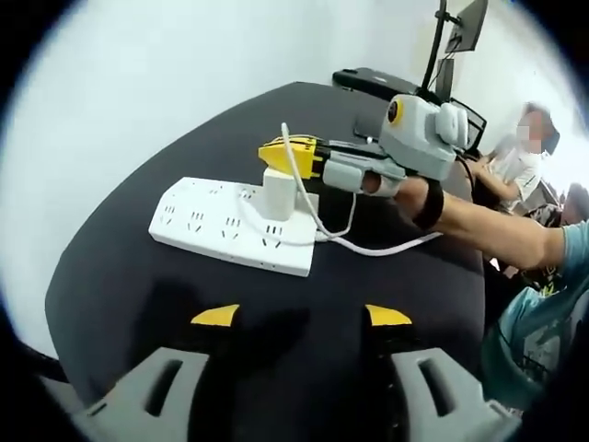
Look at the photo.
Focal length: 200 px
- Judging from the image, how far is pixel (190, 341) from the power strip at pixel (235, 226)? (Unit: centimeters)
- 14.1 cm
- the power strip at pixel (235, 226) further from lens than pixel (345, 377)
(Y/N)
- Y
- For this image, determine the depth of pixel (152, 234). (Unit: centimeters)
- 19.3 cm
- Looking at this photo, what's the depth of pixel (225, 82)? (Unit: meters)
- 0.413 m
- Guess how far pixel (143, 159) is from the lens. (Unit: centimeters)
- 31.2 cm
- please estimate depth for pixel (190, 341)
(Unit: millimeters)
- 64 mm
